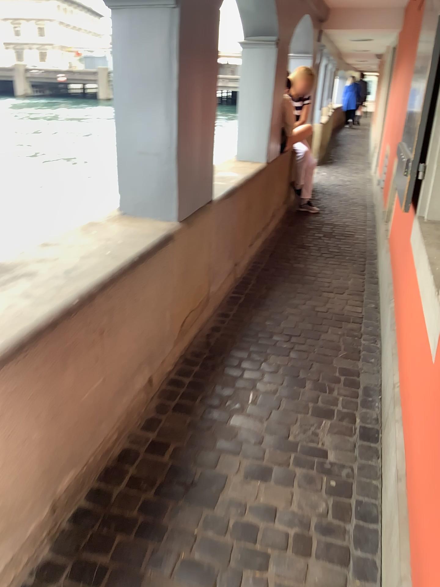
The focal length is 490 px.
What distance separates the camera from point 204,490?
169 centimetres

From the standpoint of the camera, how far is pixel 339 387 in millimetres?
2328

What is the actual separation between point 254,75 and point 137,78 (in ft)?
6.91

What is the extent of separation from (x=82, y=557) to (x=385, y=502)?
92 cm

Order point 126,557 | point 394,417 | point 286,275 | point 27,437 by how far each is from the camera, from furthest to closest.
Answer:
point 286,275 > point 394,417 > point 126,557 > point 27,437

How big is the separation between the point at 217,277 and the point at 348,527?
5.80 ft

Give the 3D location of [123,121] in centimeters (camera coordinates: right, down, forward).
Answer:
(-43, -74, 219)

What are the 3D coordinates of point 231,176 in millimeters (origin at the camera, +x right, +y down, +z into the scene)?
(89, -794, 3514)

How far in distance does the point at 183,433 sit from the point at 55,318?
843 mm

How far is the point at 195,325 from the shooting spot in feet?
9.06

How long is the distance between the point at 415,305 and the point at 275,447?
86 centimetres

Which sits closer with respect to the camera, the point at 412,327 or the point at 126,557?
the point at 126,557

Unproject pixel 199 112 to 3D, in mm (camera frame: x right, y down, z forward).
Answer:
(-93, -823, 2303)

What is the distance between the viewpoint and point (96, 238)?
2.04m

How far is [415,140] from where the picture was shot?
7.23ft

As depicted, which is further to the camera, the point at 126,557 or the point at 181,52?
the point at 181,52

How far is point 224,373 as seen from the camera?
241 cm

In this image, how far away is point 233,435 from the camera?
6.48 ft

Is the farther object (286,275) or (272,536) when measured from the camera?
(286,275)

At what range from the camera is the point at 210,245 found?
2828 mm

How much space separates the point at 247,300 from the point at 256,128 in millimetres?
1639

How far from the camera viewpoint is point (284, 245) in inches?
173

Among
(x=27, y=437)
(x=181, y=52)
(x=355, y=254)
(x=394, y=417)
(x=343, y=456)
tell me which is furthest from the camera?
(x=355, y=254)
